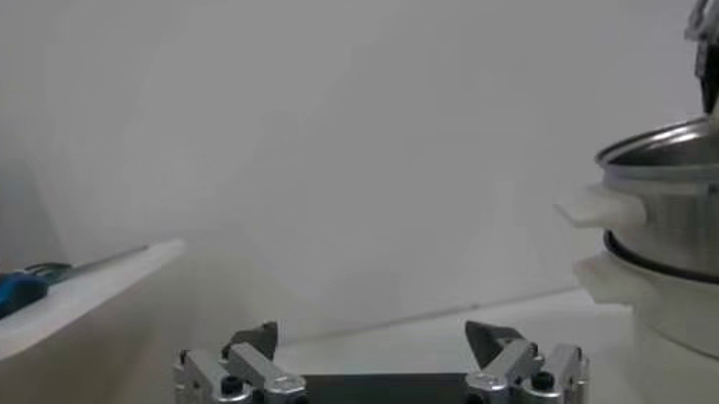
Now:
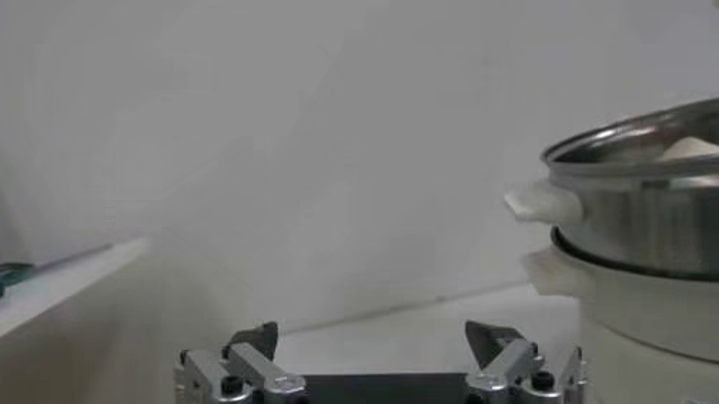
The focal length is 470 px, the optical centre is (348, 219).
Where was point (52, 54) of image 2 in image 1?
[92, 58]
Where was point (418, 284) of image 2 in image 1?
[454, 290]
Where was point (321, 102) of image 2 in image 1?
[358, 104]
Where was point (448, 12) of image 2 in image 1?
[489, 13]
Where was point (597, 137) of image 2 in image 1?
[650, 140]
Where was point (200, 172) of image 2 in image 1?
[235, 174]
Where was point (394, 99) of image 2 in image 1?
[432, 101]
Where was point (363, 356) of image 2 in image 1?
[399, 362]
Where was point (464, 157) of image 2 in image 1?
[503, 161]
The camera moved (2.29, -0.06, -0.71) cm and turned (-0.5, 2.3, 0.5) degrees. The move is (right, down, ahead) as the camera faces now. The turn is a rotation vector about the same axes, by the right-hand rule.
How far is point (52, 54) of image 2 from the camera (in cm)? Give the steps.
Match in image 1: (92, 58)
Lens distortion: small
Without the rotation = (92, 58) rotated by (0.5, -2.3, -0.5) degrees = (65, 52)
Parallax in x = 65 - 52 = 13 px
Pixels from centre = 65 - 348 = -283 px
Depth = (focal length × move right - pixels from centre × move ahead) / parallax = (470 × 2.29 - (-283) × (-0.71)) / 13 = (1076.3 - 200.93) / 13 = 875.37 / 13 = 67.3 cm
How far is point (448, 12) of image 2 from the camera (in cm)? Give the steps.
Match in image 1: (489, 13)
Lens distortion: small
Without the rotation = (489, 13) rotated by (0.5, -2.3, -0.5) degrees = (467, 9)
Parallax in x = 467 - 448 = 19 px
Pixels from centre = 467 - 348 = 119 px
Depth = (focal length × move right - pixels from centre × move ahead) / parallax = (470 × 2.29 - 119 × (-0.71)) / 19 = (1076.3 - (-84.49)) / 19 = 1160.79 / 19 = 61.1 cm
